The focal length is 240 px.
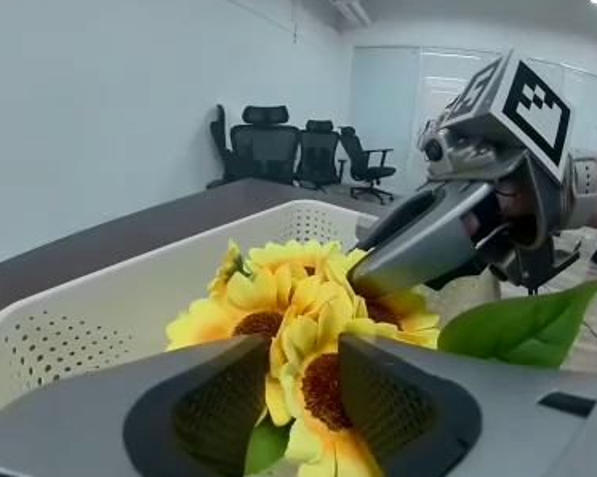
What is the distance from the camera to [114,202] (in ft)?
4.43

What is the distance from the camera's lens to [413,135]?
3116mm

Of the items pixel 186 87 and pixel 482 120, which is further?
pixel 186 87

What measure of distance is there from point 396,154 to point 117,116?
344.2 centimetres

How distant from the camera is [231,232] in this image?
0.775ft

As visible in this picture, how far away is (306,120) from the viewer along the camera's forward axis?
110.11 inches

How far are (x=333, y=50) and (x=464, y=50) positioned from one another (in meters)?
1.85

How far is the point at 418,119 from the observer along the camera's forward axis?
299.1cm

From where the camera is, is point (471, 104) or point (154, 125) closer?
point (471, 104)

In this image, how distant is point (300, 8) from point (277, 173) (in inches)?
87.34

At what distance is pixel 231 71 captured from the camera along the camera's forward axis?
1.72m

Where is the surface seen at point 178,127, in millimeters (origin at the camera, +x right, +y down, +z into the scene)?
(-881, -794, 1540)

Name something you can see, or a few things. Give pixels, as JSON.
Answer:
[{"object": "green leaf", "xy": [520, 332]}]

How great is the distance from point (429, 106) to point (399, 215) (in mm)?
3677

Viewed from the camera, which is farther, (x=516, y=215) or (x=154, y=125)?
(x=154, y=125)

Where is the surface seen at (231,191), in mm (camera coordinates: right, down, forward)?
(-227, -156, 784)

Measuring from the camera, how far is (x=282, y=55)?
212.0 cm

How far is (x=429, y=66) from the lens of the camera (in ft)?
8.53
